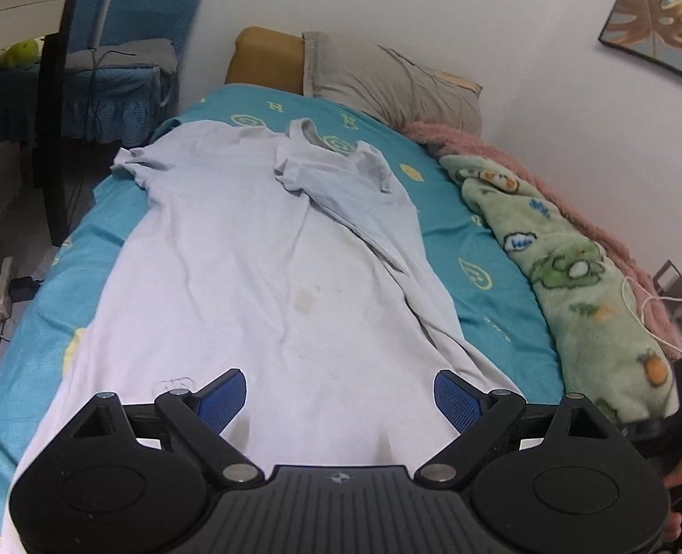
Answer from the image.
Could you estimate how far point x=187, y=247 is from the camera? A rough figure will do.
Answer:
Approximately 294 mm
Checking: how far is point x=553, y=124 from my camera right now? A rough figure will do.
Answer:
Approximately 994 mm
Depth order question: does point x=94, y=323 come after point x=524, y=389 going away from the camera? (yes/no)
Answer:
No
Identify whichever of point x=360, y=56 and point x=620, y=308 lies farther from the camera.
Answer:
Point x=360, y=56
